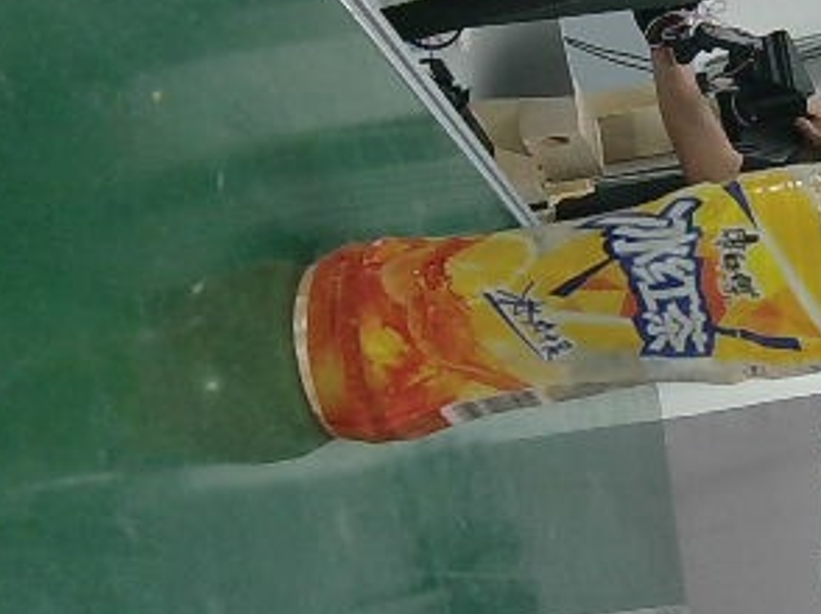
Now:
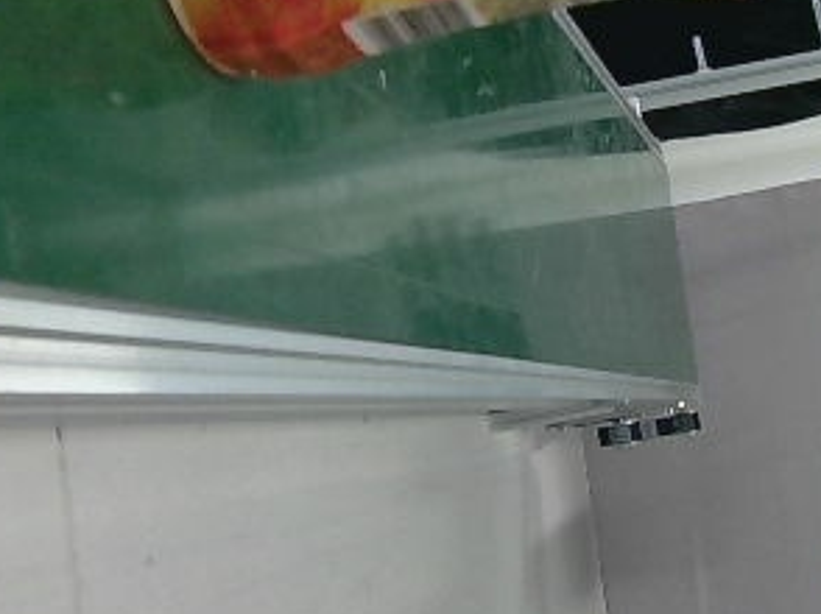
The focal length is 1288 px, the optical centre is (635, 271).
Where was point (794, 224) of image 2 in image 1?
[777, 438]
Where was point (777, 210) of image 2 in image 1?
[761, 427]
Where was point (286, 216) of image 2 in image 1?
[375, 546]
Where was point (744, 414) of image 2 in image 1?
out of view
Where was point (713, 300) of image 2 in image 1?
[699, 513]
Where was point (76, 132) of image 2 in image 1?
[249, 525]
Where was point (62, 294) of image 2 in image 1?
out of view
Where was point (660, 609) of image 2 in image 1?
out of view
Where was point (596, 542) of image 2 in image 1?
out of view
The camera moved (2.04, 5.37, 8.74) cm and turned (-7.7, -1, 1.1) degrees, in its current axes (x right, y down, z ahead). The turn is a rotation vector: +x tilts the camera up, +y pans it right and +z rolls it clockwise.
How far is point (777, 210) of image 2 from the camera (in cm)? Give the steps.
In image 1: (761, 427)
Lens distortion: small
With the camera's turn undone = (761, 427) rotated by (7.7, 1, -1.1) degrees = (784, 251)
Shift in y = 251 - 210 = 41 px
Pixels from centre = 251 - 271 = -20 px
Depth = (focal length * move down - pixels from centre * move ahead) / shift = (1288 * 5.37 - (-20) * 8.74) / 41 = (6916.56 - (-174.8)) / 41 = 7091.36 / 41 = 173.0 cm
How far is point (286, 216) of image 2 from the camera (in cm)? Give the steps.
In image 1: (375, 546)
Lens distortion: small
With the camera's turn undone = (375, 546) rotated by (7.7, 1, -1.1) degrees = (407, 373)
Shift in y = 373 - 216 = 157 px
Pixels from centre = 373 - 271 = 102 px
Depth = (focal length * move down - pixels from centre * move ahead) / shift = (1288 * 5.37 - 102 * 8.74) / 157 = (6916.56 - 891.48) / 157 = 6025.08 / 157 = 38.4 cm
